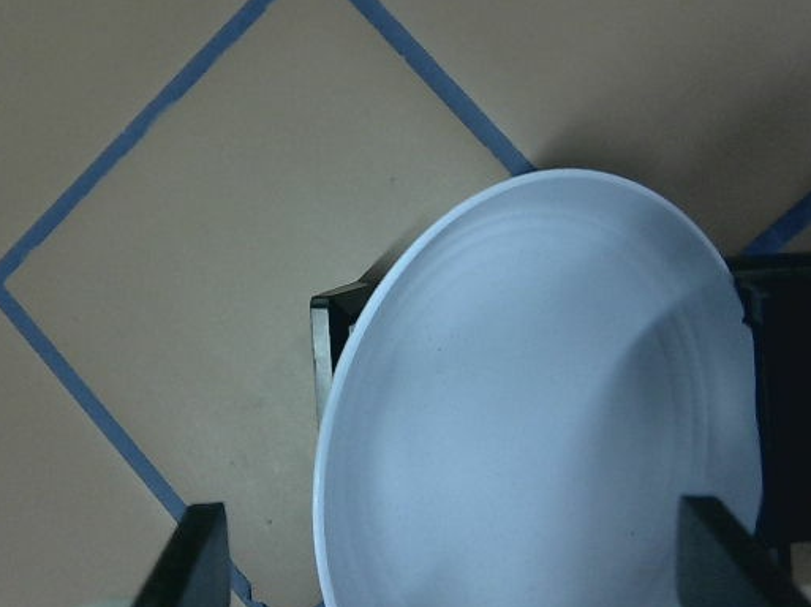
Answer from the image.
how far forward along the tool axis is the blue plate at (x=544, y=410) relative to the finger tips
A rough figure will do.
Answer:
12 centimeters
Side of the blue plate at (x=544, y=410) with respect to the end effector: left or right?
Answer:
Right
